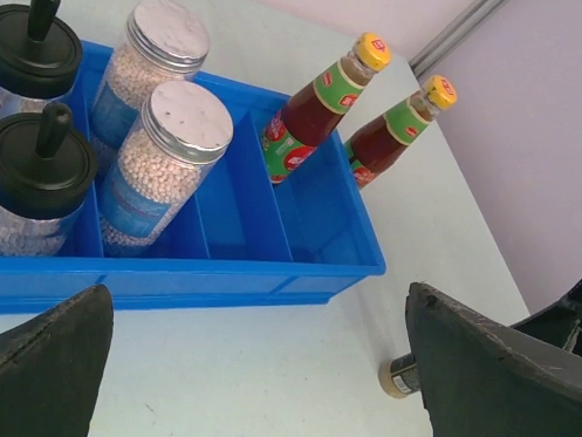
<question>Which has the lower depth value, the spot at pixel [134, 384] or the spot at pixel [535, 172]? Tell me briefly.</question>
<answer>The spot at pixel [134, 384], it seems.</answer>
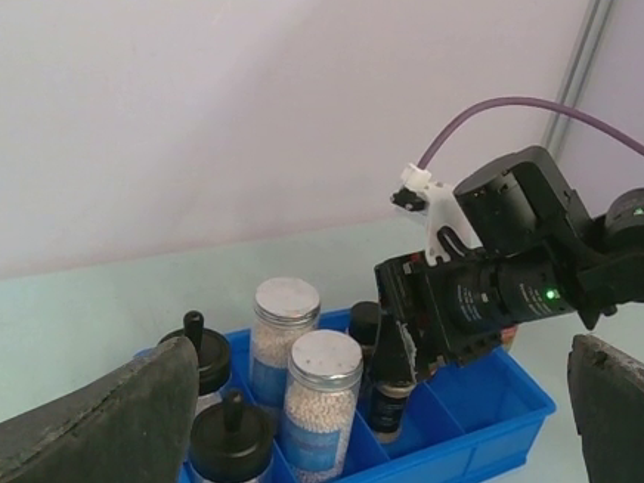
<question>Which has the lower depth value, the spot at pixel [319, 22] or the spot at pixel [361, 210]? Tell me briefly.</question>
<answer>The spot at pixel [319, 22], it seems.</answer>
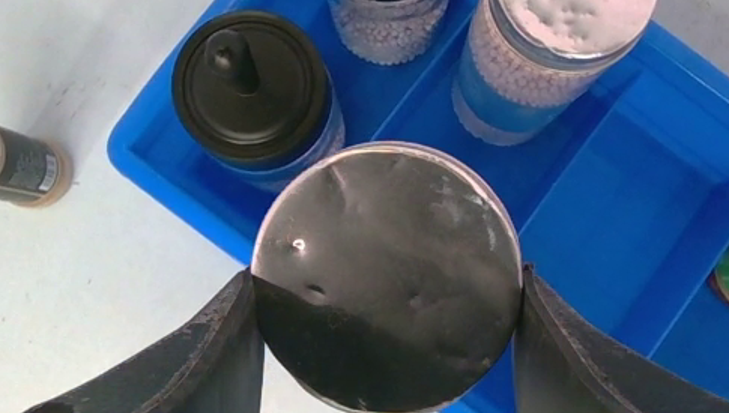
<question>Which has the lower depth value, the spot at pixel [355, 5] or the spot at pixel [3, 407]? Tell me briefly.</question>
<answer>The spot at pixel [355, 5], it seems.</answer>
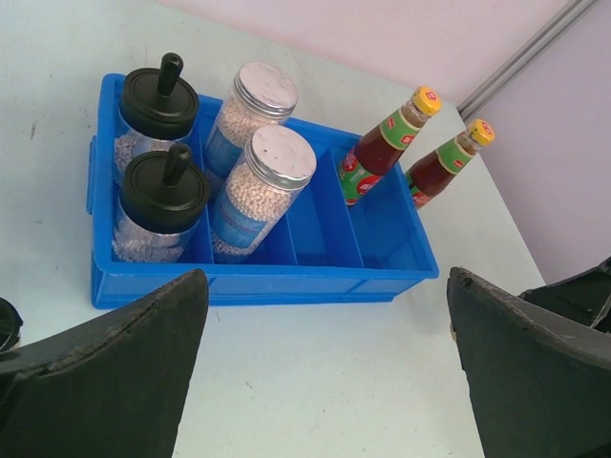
<question>Which has the lower depth value, the spot at pixel [91, 165] or the spot at pixel [135, 413]? Tell me briefly.</question>
<answer>The spot at pixel [135, 413], it seems.</answer>
